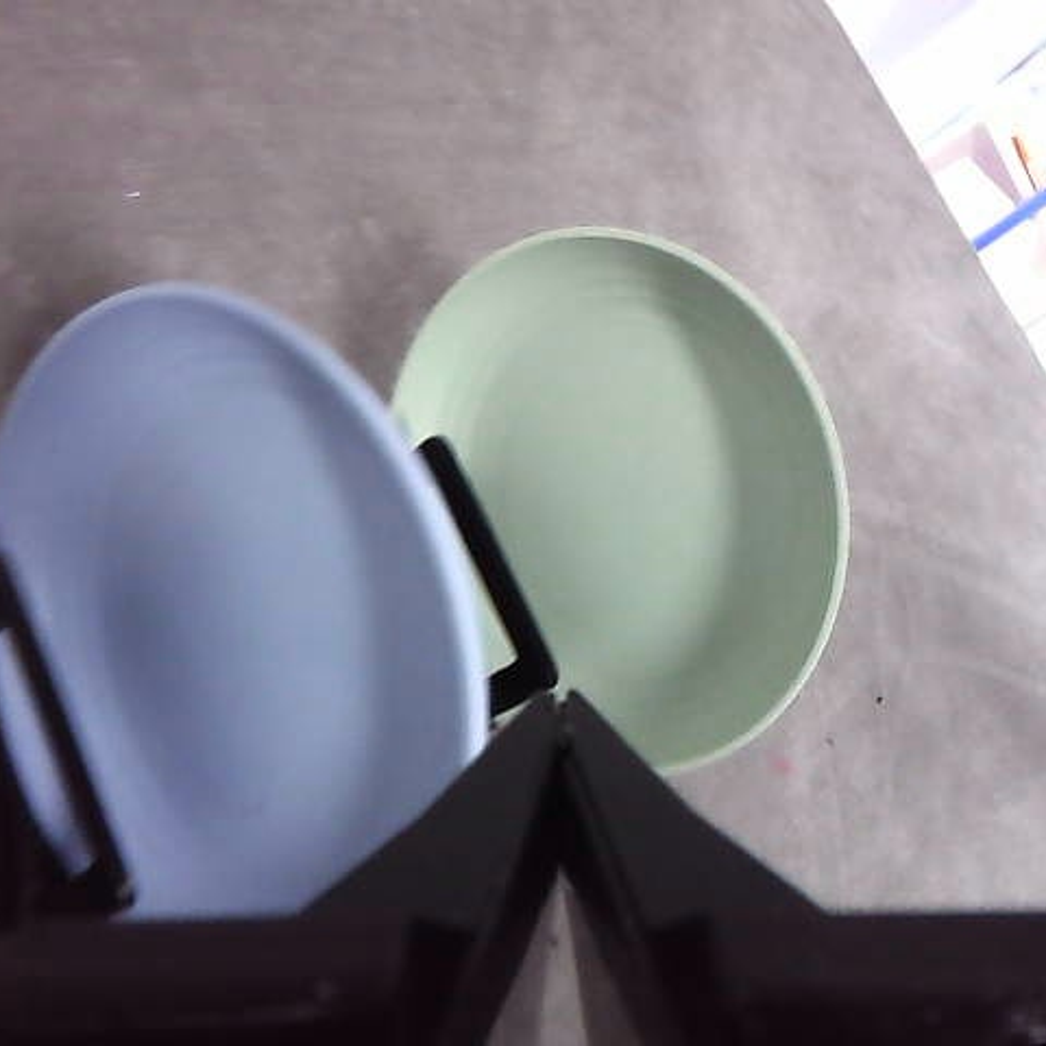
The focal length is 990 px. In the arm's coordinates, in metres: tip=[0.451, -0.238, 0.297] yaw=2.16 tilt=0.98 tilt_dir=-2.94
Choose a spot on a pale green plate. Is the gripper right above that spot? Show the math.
Pale green plate: at (650, 491)
Spot straight below the gripper: (155, 971)
Error right in the picture ~ 0.126 m
Error up in the picture ~ 0.160 m
Picture right, in the arm's axes = (cos(yaw), sin(yaw)) = (cos(2.16), sin(2.16)) = (-0.556, 0.831)
Picture up, in the arm's axes = (-sin(yaw), cos(yaw)) = (-0.831, -0.556)
Move = error right * picture right + error up * picture up = 0.126 * (-0.556, 0.831) + 0.160 * (-0.831, -0.556) = (-0.203, 0.016) m
Goal = tip + move = (0.451, -0.238) + (-0.203, 0.016) = (0.248, -0.222) m
Distance to move = sqrt((-0.203)**2 + 0.016**2) = 0.204 m
Lined up (within 0.02 m)? 0.204 >= 0.02, so no
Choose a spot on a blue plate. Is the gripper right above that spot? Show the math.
Blue plate: at (216, 591)
Spot straight below the gripper: (155, 971)
Error right in the picture ~ -0.018 m, after correcting for the viewing angle (in raw pixels, the point is right of the landing spot)
Error up in the picture ~ 0.096 m
Picture right, in the arm's axes = (cos(yaw), sin(yaw)) = (cos(2.16), sin(2.16)) = (-0.556, 0.831)
Picture up, in the arm's axes = (-sin(yaw), cos(yaw)) = (-0.831, -0.556)
Move = error right * picture right + error up * picture up = -0.018 * (-0.556, 0.831) + 0.096 * (-0.831, -0.556) = (-0.070, -0.068) m
Goal = tip + move = (0.451, -0.238) + (-0.070, -0.068) = (0.381, -0.306) m
Distance to move = sqrt((-0.070)**2 + (-0.068)**2) = 0.098 m
Lined up (within 0.02 m)? 0.098 >= 0.02, so no
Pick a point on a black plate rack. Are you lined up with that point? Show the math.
Black plate rack: at (493, 565)
Spot straight below the gripper: (155, 971)
Error right in the picture ~ 0.083 m
Error up in the picture ~ 0.139 m
Picture right, in the arm's axes = (cos(yaw), sin(yaw)) = (cos(2.16), sin(2.16)) = (-0.556, 0.831)
Picture up, in the arm's axes = (-sin(yaw), cos(yaw)) = (-0.831, -0.556)
Move = error right * picture right + error up * picture up = 0.083 * (-0.556, 0.831) + 0.139 * (-0.831, -0.556) = (-0.162, -0.008) m
Goal = tip + move = (0.451, -0.238) + (-0.162, -0.008) = (0.289, -0.246) m
Distance to move = sqrt((-0.162)**2 + (-0.008)**2) = 0.162 m
Lined up (within 0.02 m)? 0.162 >= 0.02, so no
